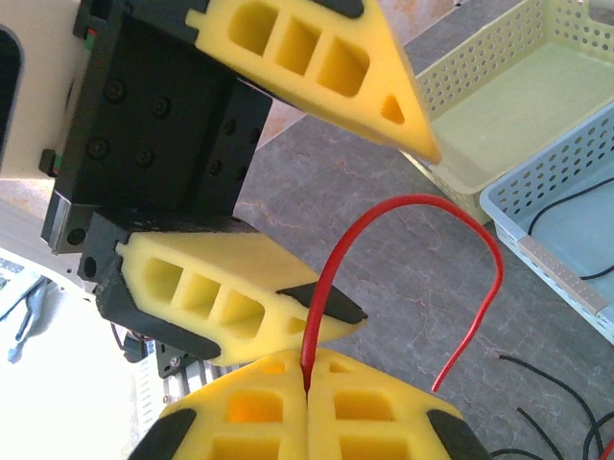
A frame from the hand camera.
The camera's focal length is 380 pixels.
Relative to the camera, the surface at <35, 434> sits at a depth of 0.59 m.
Relative to the camera, the surface at <108, 92> sits at a depth of 0.10 m.
The surface at <593, 198> appears at a camera distance of 0.40 m.
In this image, the depth of the surface at <174, 340> is roughly 0.10 m.
Looking through the camera, the surface at <120, 258> is about 0.10 m away.
